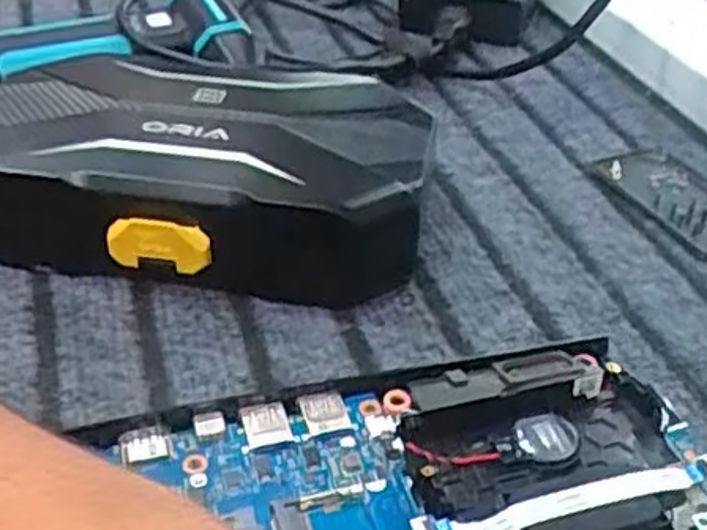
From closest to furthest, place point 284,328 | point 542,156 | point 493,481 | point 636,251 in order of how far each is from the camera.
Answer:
point 493,481
point 284,328
point 636,251
point 542,156

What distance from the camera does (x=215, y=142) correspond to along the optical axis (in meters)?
0.344

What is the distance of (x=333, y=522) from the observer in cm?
24.6

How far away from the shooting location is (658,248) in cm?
37.8

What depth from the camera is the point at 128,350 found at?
327mm

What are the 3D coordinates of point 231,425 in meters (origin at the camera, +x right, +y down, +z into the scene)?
(-0.036, 0.048, 0.273)

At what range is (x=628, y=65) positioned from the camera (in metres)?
0.493

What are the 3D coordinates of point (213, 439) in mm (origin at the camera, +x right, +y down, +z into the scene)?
(-41, 51, 269)

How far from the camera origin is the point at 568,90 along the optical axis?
493mm

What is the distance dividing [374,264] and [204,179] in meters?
0.071

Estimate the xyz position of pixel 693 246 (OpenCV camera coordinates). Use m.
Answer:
(0.141, -0.008, 0.378)

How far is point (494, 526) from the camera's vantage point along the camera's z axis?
25.3 centimetres

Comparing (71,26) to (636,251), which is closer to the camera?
(636,251)

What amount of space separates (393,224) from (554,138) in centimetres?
15.0

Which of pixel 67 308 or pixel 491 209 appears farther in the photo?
pixel 491 209

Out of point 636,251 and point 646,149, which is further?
point 646,149

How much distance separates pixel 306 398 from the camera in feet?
0.929

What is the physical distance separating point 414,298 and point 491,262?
1.68 inches

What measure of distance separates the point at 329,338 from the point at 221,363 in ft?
0.130

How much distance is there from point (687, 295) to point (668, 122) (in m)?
0.143

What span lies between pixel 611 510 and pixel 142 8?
0.381 metres

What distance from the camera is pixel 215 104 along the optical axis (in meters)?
0.370

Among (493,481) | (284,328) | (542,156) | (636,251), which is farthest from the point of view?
(542,156)
